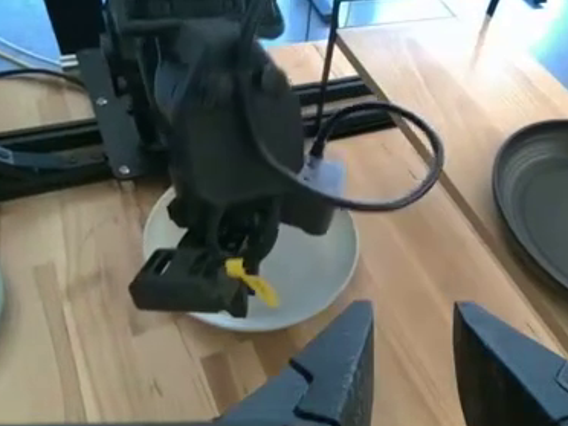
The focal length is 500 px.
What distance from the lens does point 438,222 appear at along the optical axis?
0.538m

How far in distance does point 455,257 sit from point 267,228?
0.273 meters

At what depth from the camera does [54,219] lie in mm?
513

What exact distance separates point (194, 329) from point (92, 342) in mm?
80

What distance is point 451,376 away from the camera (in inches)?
16.63

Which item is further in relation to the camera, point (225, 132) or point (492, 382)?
point (225, 132)

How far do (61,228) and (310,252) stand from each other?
23.3 cm

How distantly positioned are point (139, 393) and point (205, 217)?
0.175 meters

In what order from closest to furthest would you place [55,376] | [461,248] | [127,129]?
1. [55,376]
2. [461,248]
3. [127,129]

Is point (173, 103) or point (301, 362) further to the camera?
point (173, 103)

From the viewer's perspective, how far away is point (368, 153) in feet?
1.980

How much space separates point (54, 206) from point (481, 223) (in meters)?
0.402

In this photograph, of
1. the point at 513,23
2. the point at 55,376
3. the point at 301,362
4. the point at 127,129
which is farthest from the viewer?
the point at 513,23

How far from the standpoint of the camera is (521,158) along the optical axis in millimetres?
367

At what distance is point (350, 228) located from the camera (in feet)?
1.644

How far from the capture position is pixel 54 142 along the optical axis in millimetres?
564

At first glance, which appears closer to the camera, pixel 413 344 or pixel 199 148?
pixel 199 148

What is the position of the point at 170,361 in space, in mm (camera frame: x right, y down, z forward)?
(-91, 122, 425)

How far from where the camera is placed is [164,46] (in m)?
0.260

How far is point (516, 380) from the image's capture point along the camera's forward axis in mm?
66

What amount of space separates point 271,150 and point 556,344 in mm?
377

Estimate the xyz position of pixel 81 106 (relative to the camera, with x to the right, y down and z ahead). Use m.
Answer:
(-0.224, -0.120, 0.617)

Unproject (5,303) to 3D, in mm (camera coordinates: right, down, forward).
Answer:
(-227, 76, 454)
